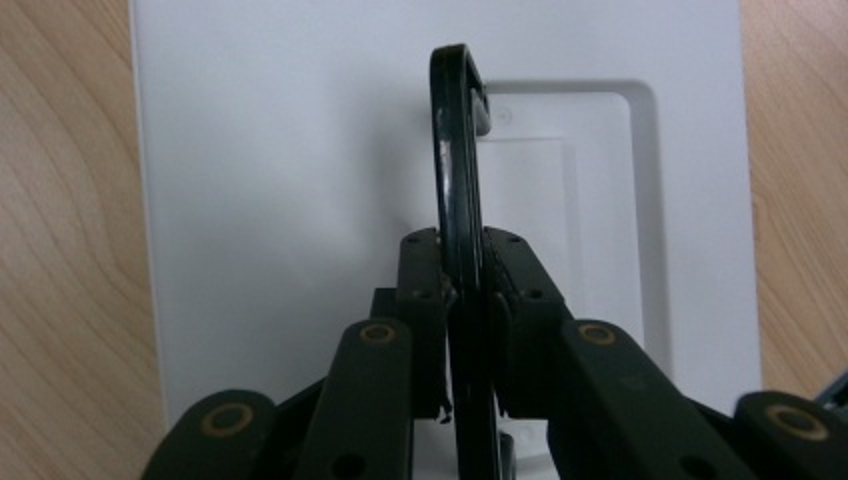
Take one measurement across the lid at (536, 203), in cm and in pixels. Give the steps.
Physical span: about 17.9 cm
Edges: (147, 212), (750, 199)
Apparent span = sqrt((750 - 147)^2 + (212 - 199)^2) = 603 px
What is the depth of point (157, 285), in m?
0.106
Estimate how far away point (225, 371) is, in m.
0.108
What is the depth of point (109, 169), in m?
0.129
